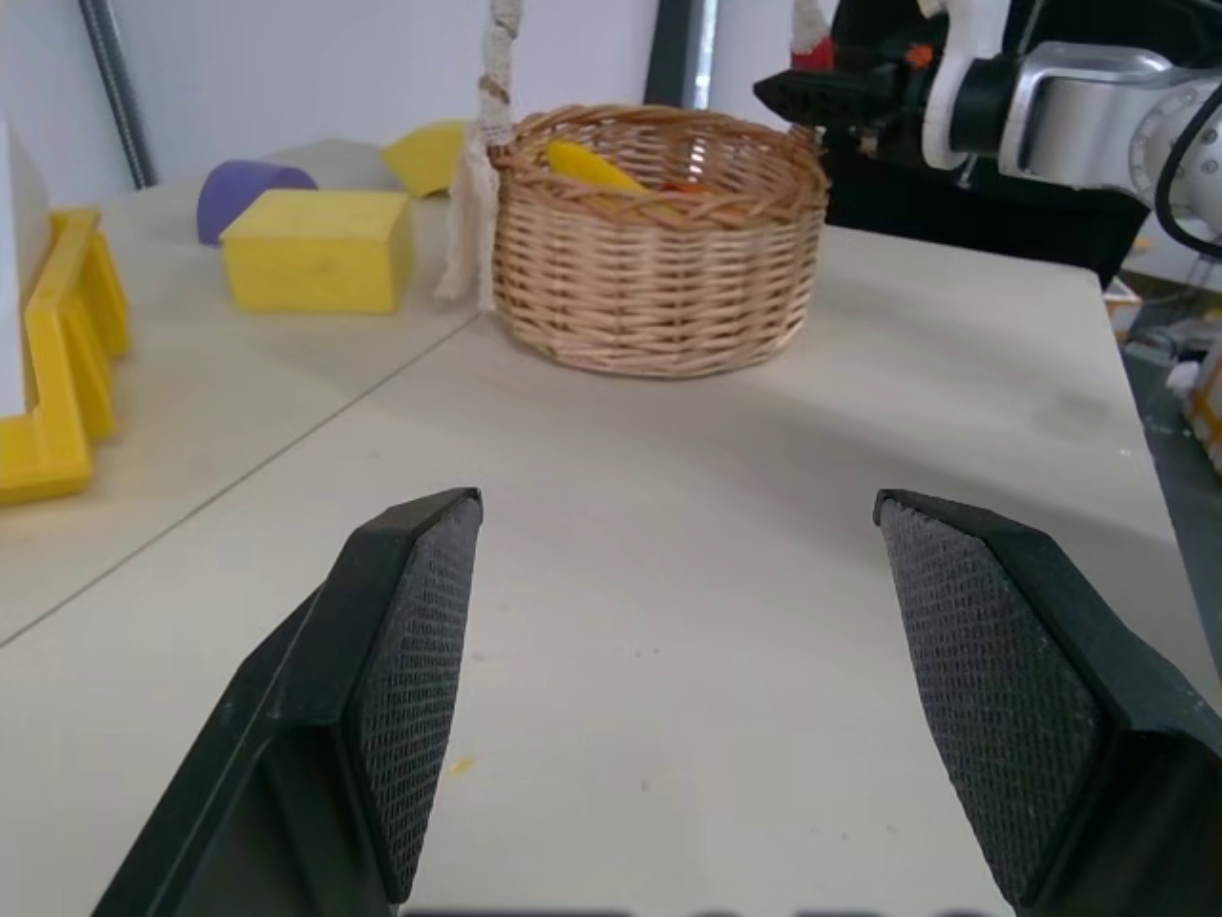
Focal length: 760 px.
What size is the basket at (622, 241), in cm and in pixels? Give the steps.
Actual size ≈ 18.4 cm
Opposite edges: (495, 241), (818, 241)
Size in pixels = 818 − 495 = 323 px
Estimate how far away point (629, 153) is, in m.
0.531
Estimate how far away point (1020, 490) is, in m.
0.364
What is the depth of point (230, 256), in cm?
45.8
